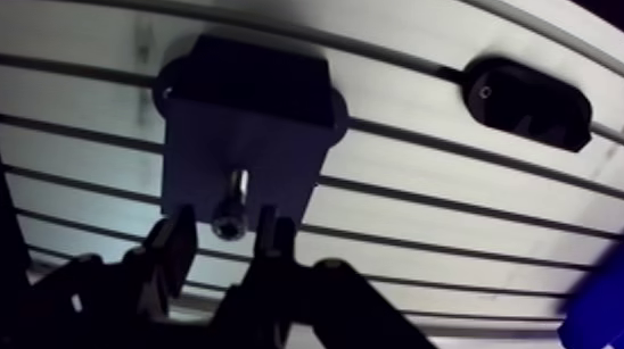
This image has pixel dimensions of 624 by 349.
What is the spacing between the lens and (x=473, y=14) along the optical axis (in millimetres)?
224

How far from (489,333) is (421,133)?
1.028ft

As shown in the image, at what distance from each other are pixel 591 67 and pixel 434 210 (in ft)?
0.525

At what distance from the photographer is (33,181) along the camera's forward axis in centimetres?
29.7

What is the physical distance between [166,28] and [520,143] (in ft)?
0.802

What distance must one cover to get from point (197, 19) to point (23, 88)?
13.5cm

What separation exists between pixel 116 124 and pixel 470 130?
235mm

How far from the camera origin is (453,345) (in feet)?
1.506

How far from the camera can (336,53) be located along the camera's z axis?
0.242 meters

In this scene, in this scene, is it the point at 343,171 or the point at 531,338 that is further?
the point at 531,338

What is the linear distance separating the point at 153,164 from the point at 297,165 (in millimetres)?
135

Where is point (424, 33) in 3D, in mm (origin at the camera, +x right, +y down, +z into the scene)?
(64, -80, 233)

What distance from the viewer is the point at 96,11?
21.5cm

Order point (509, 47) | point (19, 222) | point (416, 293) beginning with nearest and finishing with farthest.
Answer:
point (509, 47) < point (19, 222) < point (416, 293)

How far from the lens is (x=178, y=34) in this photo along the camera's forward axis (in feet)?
0.752

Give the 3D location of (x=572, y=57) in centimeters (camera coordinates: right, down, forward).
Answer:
(16.8, -7.6, 23.9)

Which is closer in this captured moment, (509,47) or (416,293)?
(509,47)

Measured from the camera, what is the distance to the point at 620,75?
24.6 centimetres

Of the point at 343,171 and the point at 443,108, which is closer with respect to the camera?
the point at 443,108

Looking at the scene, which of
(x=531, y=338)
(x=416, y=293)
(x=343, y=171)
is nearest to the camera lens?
(x=343, y=171)

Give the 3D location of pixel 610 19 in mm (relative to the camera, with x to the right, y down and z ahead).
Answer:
(193, -100, 220)

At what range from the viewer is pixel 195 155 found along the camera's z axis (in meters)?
0.196

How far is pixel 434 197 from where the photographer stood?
0.323 m
